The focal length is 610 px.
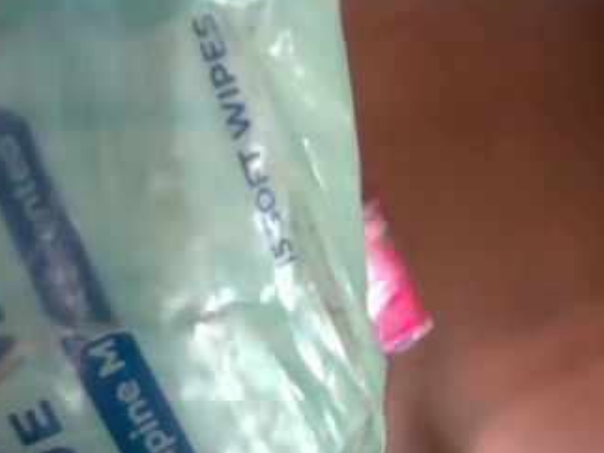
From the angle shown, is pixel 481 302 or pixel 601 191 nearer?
pixel 481 302

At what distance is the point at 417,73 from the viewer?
709mm

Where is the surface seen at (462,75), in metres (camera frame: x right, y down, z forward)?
(0.193, -0.180, 0.750)

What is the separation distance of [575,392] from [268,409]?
72.0cm

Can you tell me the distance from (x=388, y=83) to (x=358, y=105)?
0.181ft

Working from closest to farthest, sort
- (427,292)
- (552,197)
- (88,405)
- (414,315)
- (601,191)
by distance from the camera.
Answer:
(88,405) < (414,315) < (427,292) < (552,197) < (601,191)

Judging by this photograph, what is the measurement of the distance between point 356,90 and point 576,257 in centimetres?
35.6

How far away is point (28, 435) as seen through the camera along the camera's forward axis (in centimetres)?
6.5

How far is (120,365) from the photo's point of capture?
0.219 ft

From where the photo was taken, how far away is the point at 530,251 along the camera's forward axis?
72.5 cm

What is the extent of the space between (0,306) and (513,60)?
0.834 metres

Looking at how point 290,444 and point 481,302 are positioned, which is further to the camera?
point 481,302

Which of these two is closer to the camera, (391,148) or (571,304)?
(391,148)

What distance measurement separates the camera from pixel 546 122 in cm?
81.1

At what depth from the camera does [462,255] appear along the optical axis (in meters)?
0.668

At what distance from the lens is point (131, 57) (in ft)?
0.278

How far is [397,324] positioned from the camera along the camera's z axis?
0.524 meters

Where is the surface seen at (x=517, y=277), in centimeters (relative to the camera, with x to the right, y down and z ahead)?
(24.5, 6.0, 70.1)

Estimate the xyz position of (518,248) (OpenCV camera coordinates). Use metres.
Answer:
(0.252, 0.026, 0.717)

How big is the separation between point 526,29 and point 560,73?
3.07 inches

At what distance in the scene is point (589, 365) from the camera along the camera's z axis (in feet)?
2.371

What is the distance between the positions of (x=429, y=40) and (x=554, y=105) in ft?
0.711

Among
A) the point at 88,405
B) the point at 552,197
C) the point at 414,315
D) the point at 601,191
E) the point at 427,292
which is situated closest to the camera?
the point at 88,405
